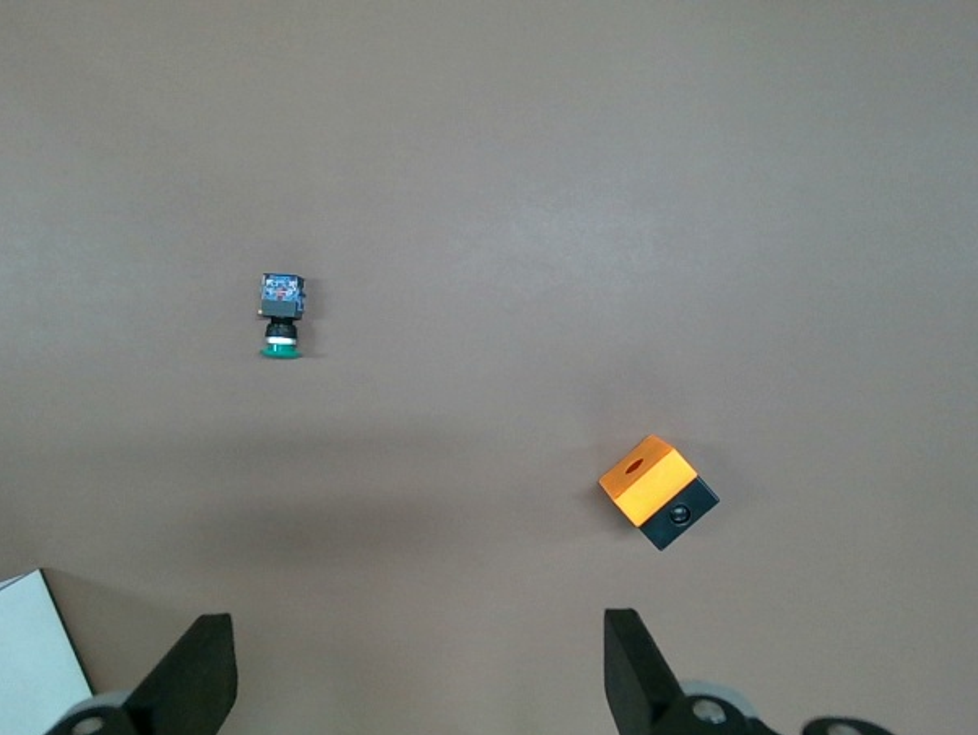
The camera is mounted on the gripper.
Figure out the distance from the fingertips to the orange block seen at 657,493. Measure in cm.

around 44.0 cm

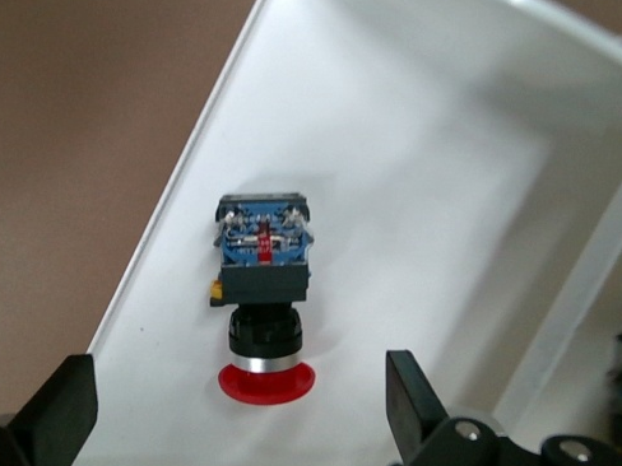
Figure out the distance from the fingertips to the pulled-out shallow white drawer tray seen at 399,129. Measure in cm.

around 13.2 cm

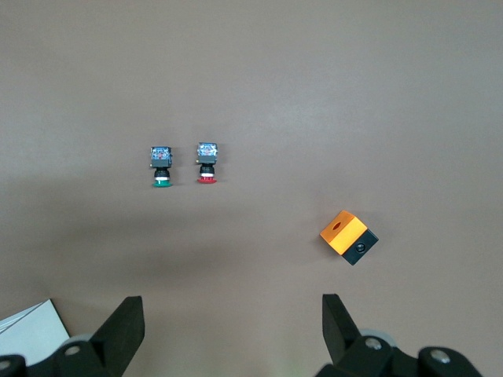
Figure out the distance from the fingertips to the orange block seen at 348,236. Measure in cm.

around 44.7 cm

